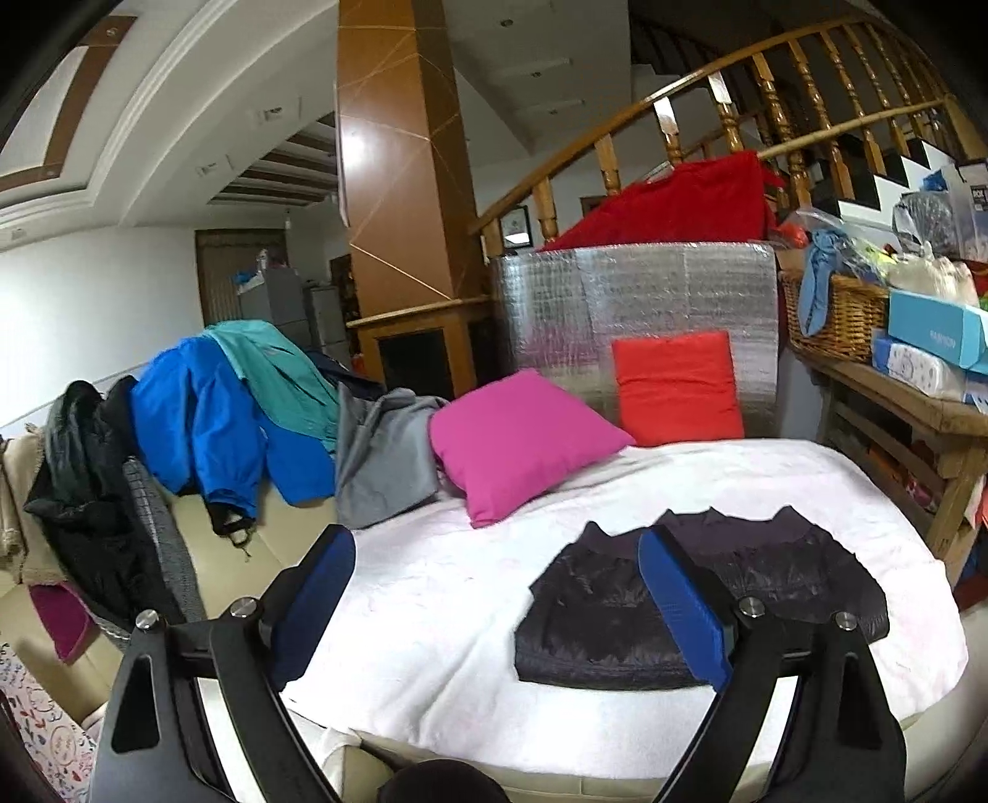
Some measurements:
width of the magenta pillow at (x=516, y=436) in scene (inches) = 14.0
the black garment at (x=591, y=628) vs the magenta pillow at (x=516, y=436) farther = magenta pillow
